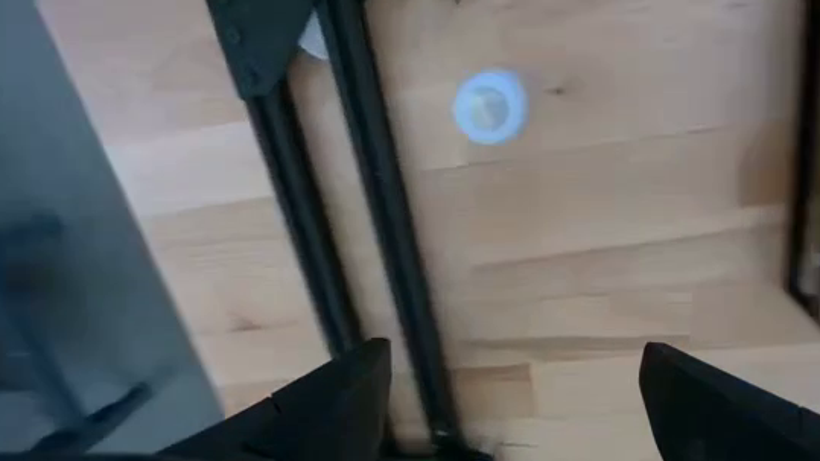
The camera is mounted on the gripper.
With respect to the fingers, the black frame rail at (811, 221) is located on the right.
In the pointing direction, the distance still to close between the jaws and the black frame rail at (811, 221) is 16.1 centimeters.
